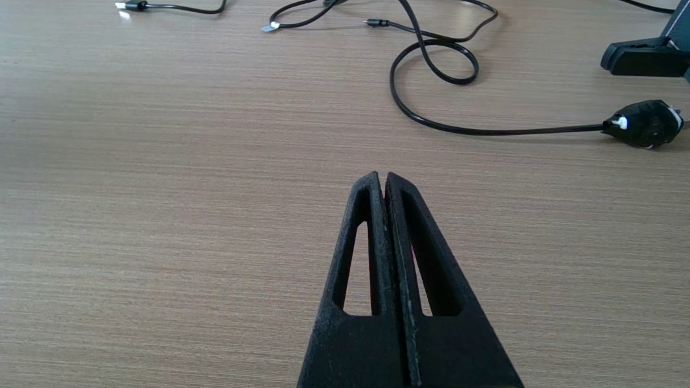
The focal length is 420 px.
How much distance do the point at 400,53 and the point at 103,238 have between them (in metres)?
0.28

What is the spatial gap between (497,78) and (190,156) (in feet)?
0.83

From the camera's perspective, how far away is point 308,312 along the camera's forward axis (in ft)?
0.69

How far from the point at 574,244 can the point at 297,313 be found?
0.16 meters

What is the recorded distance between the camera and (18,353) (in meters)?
0.20

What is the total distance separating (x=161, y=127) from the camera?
0.32 metres

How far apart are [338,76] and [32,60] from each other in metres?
0.29

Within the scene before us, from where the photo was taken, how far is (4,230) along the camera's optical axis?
10.07 inches

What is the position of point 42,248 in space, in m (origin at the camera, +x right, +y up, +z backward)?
(-0.175, -0.032, -0.241)

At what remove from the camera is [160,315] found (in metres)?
0.21

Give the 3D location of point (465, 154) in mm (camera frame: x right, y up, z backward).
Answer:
(83, 27, -290)

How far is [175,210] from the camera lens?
10.21 inches

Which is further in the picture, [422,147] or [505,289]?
[422,147]

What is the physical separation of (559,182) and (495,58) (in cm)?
15.2

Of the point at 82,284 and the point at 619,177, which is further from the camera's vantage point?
the point at 619,177

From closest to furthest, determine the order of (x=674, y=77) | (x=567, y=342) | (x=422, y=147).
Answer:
(x=567, y=342), (x=422, y=147), (x=674, y=77)

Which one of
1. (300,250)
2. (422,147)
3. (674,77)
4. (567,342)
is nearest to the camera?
(567,342)

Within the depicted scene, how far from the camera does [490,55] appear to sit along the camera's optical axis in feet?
1.23

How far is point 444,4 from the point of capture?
44.1 cm

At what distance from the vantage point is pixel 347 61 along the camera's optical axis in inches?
14.60

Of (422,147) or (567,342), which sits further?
(422,147)

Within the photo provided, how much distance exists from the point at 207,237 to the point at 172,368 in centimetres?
7.6

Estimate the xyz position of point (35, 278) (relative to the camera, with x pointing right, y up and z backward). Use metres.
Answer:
(-0.168, -0.046, -0.227)
